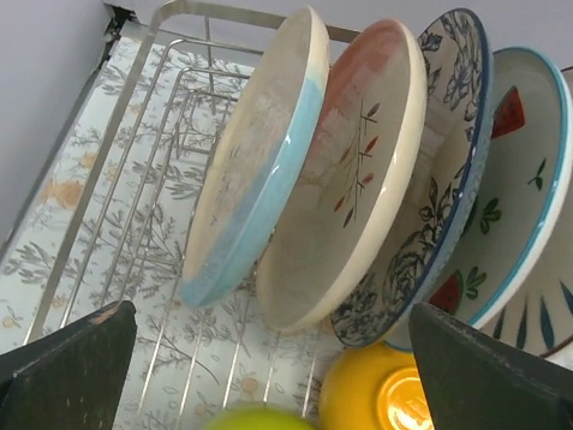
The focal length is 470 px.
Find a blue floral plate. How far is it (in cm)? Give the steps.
Location: (431, 219)
Edge pixels: (377, 341), (478, 18)
Size in pixels = √((478 − 377)² + (341 − 18)²) = 338 px
Real size ≈ 17.3 cm
Depth = focal length × real size ÷ size in pixels = 470 × 17.3 ÷ 338 = 24.1 cm
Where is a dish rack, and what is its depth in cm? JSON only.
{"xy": [126, 195], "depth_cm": 43.2}
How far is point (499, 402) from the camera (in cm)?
9.1
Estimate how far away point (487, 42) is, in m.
0.220
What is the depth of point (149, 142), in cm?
45.1
